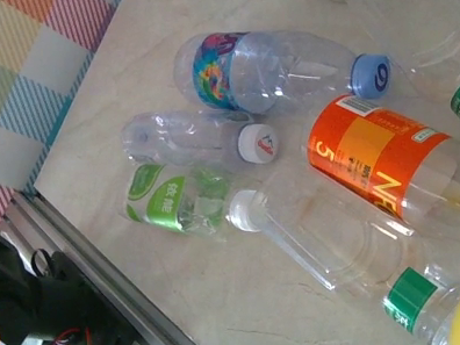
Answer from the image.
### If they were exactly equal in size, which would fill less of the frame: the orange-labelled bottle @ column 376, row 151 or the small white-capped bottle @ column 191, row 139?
the small white-capped bottle

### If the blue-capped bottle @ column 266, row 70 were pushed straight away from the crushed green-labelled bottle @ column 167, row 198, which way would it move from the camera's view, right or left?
right

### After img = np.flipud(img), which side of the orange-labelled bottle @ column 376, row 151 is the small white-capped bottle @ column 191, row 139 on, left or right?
left

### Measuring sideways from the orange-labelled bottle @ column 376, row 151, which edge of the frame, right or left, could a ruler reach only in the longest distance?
left

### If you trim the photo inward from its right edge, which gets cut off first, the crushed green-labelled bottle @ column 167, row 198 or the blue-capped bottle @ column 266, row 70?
the blue-capped bottle

